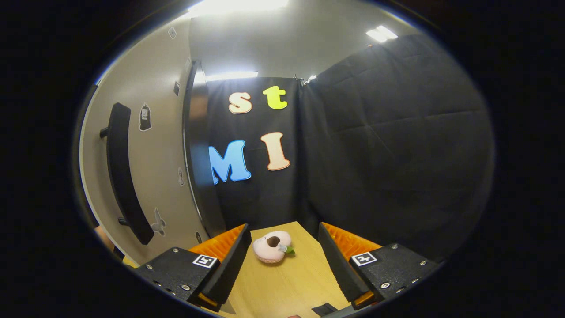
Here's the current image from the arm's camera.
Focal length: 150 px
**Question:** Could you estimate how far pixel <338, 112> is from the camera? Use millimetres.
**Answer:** 763

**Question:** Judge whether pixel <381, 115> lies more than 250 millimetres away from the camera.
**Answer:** Yes.

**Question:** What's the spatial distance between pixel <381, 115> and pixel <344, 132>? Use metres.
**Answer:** 0.247

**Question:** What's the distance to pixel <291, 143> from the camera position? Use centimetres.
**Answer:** 98.8

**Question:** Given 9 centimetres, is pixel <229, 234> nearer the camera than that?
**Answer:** No.

